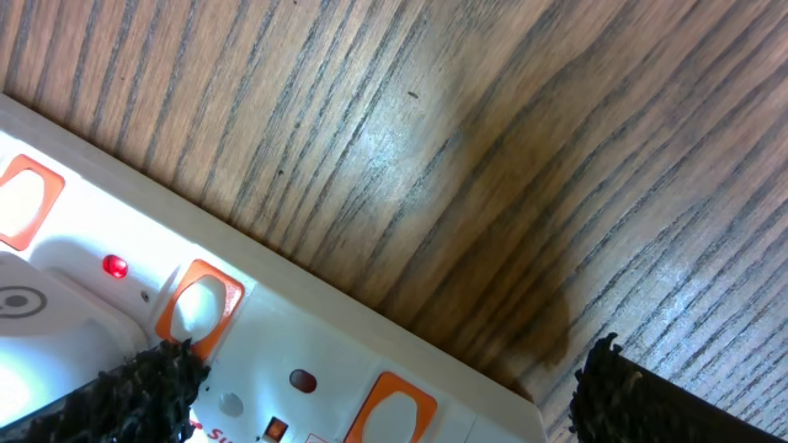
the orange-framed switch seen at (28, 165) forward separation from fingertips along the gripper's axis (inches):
1
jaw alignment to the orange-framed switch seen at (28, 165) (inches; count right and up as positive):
-4, 2
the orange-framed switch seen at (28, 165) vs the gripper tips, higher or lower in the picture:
higher
